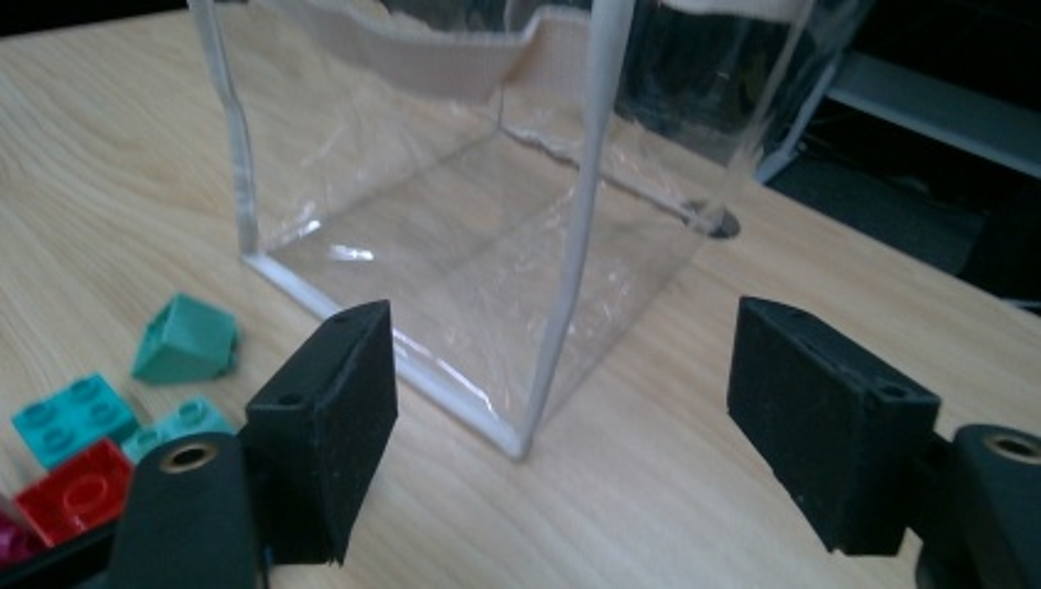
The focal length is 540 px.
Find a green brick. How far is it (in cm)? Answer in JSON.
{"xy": [187, 339], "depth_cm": 24.5}
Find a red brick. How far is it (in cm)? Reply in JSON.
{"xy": [74, 487], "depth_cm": 19.4}
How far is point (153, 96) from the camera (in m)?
0.422
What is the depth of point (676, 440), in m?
0.267
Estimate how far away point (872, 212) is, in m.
1.689
